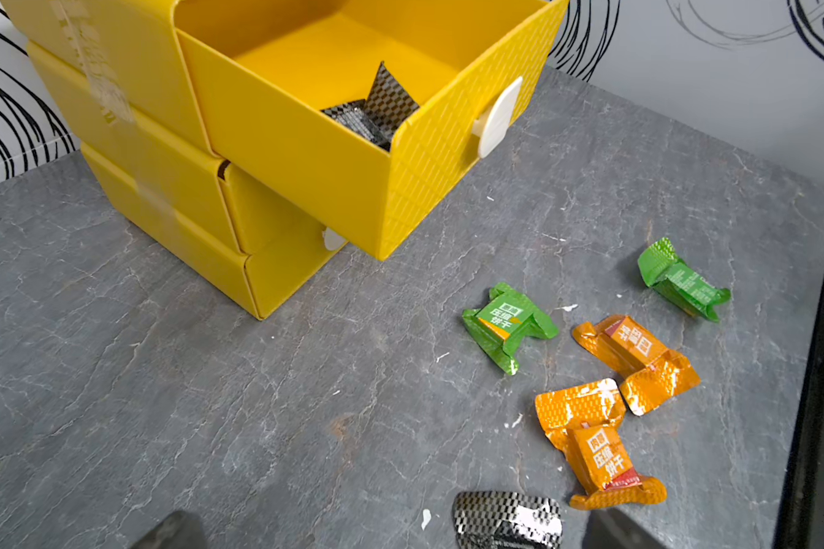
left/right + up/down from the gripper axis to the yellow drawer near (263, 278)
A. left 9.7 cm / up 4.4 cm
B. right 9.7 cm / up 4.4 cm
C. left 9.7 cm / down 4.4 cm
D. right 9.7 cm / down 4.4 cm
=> C
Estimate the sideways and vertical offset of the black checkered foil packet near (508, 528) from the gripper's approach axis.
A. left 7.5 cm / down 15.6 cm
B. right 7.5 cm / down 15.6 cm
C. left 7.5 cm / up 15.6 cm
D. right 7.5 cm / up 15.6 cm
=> B
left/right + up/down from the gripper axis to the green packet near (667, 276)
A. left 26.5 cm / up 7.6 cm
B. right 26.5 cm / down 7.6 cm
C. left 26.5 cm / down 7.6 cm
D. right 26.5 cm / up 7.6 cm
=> B
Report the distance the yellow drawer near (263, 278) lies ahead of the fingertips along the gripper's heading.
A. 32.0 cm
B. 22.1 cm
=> B
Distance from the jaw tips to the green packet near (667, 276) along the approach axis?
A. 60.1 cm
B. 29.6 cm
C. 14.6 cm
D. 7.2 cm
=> B
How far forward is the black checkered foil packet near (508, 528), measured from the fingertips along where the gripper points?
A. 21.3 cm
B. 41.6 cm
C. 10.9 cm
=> C
